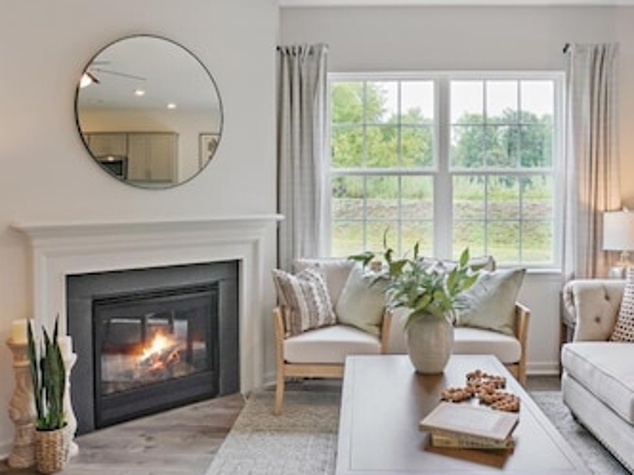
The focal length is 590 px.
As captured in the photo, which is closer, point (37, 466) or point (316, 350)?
point (37, 466)

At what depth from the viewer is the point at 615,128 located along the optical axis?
13.7 ft

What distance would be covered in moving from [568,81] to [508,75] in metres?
0.44

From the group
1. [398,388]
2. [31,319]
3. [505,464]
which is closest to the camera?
[505,464]

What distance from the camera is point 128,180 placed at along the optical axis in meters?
3.50

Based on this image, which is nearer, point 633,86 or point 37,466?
point 37,466

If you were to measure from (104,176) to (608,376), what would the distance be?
2.88m

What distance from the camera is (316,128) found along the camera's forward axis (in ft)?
14.0

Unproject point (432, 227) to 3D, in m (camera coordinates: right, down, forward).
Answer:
(0.90, -0.08, 4.49)

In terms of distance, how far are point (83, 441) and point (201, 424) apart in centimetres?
63

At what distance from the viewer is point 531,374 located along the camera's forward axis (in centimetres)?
433

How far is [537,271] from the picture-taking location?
435 centimetres

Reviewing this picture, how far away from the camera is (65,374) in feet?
9.82

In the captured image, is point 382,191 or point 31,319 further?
point 382,191

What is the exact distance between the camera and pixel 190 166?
147 inches

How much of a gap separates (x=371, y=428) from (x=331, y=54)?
3061 mm

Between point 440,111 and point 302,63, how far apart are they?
110 centimetres

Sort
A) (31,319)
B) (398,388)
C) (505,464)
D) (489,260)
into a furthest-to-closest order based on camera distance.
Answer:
(489,260)
(31,319)
(398,388)
(505,464)

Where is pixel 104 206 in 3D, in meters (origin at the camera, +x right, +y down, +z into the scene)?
(-1.21, -0.18, 3.43)

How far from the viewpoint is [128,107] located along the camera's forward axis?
346 cm

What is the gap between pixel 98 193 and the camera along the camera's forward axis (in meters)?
3.40

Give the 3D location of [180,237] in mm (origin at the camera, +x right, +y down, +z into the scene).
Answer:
(-838, -8, 3693)

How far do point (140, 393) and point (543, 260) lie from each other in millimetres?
3011
